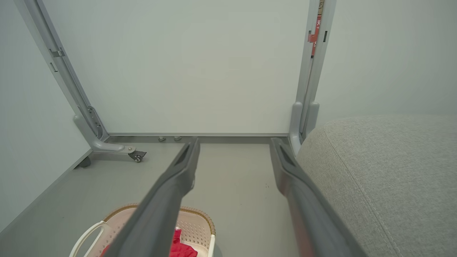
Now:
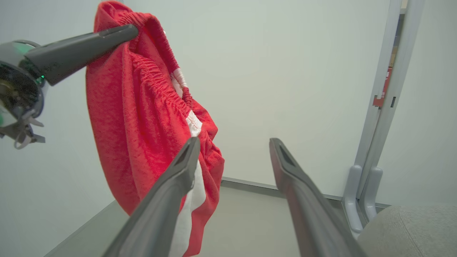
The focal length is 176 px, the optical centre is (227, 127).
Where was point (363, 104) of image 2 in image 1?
[300, 42]
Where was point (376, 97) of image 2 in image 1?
[310, 32]
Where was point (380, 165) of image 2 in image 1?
[316, 99]
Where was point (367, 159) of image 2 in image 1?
[306, 95]
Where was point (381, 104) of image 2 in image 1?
[315, 39]
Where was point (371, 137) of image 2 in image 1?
[308, 74]
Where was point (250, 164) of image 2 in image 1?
[205, 116]
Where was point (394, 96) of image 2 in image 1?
[326, 30]
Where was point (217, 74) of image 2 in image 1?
[151, 21]
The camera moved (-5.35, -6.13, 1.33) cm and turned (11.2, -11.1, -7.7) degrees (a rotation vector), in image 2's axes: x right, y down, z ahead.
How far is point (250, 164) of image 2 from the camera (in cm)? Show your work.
Same point in image 1: (205, 116)
Lens distortion: small
Corrected for the turn = (205, 116) rotated by (-11.2, 11.1, 7.7) degrees = (239, 150)
Parallax in y = 150 - 164 = -14 px
Pixels from centre = 150 - 127 = 23 px
Depth = (focal length * move down - pixels from centre * move ahead) / parallax = (176 * (-6.13) - 23 * 1.33) / (-14) = (-1078.88 - 30.59) / (-14) = -1109.47 / (-14) = 79.2 cm
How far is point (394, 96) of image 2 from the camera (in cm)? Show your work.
Same point in image 1: (326, 30)
Lens distortion: too large to triangulate
Estimated depth ~ 53.3 cm
